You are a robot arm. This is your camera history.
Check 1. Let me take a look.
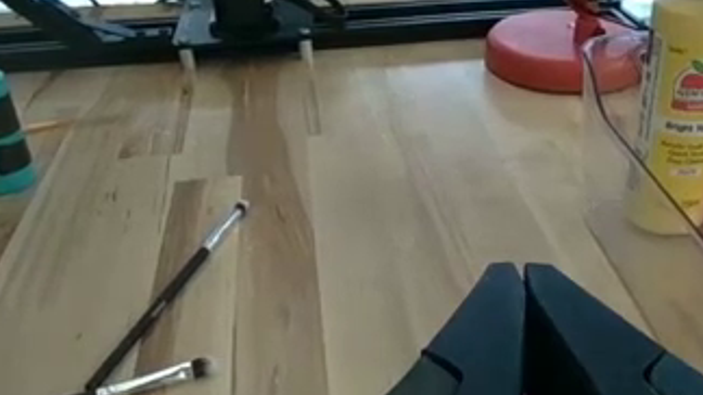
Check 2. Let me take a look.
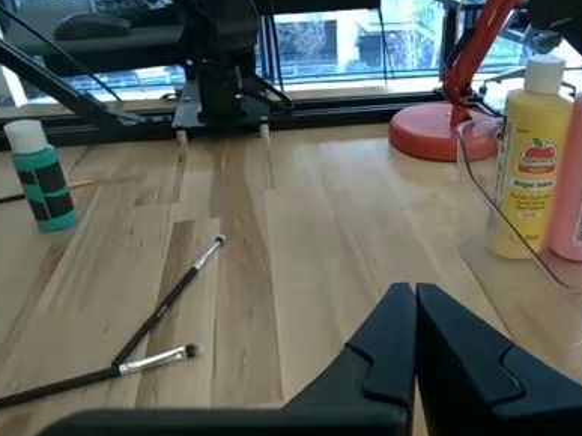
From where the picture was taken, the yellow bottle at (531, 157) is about 0.344 metres away.
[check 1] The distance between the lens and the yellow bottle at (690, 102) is 0.347 metres.
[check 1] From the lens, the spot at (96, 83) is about 0.647 metres away.
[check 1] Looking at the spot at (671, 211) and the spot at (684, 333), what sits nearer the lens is the spot at (684, 333).
